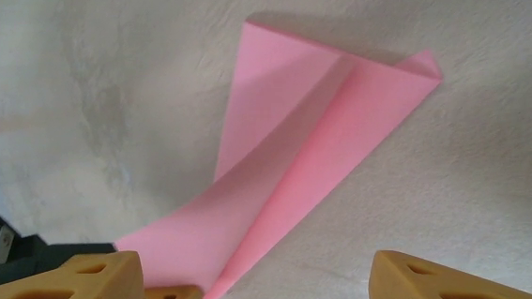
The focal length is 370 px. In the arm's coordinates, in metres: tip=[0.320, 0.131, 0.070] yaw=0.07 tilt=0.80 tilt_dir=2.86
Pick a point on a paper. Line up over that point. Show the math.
Paper: at (313, 106)
Where the gripper would land: (370, 200)
Offset right in the image ~ -0.026 m
Offset up in the image ~ 0.032 m
Image right, in the arm's axes = (cos(yaw), sin(yaw)) = (cos(0.07), sin(0.07)) = (0.998, 0.070)
Image up, in the arm's axes = (-sin(yaw), cos(yaw)) = (-0.070, 0.998)
Move = offset right * image right + offset up * image up = -0.026 * (0.998, 0.070) + 0.032 * (-0.070, 0.998) = (-0.028, 0.030) m
Target = tip + move = (0.320, 0.131) + (-0.028, 0.030) = (0.292, 0.161) m
Length of the move = sqrt((-0.028)**2 + 0.030**2) = 0.041 m
Lined up to begin with (within 0.02 m)? 0.041 >= 0.02, so no
